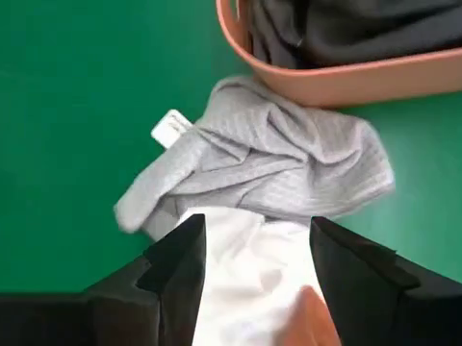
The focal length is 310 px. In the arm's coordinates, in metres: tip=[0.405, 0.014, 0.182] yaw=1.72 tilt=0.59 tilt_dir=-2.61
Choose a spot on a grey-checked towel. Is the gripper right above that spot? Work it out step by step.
Grey-checked towel: at (274, 159)
Where the gripper would land: (285, 229)
Offset right in the picture ≈ -0.006 m
Offset up in the picture ≈ 0.054 m
Picture right, in the arm's axes = (cos(yaw), sin(yaw)) = (cos(1.72), sin(1.72)) = (-0.149, 0.989)
Picture up, in the arm's axes = (-sin(yaw), cos(yaw)) = (-0.989, -0.149)
Move = offset right × picture right + offset up × picture up = -0.006 × (-0.149, 0.989) + 0.054 × (-0.989, -0.149) = (-0.053, -0.014) m
Goal = tip + move = (0.405, 0.014) + (-0.053, -0.014) = (0.352, 0.000) m
Length of the move = √((-0.053)² + (-0.014)²) = 0.055 m
Lined up (within 0.02 m)? 0.055 ≥ 0.02, so no
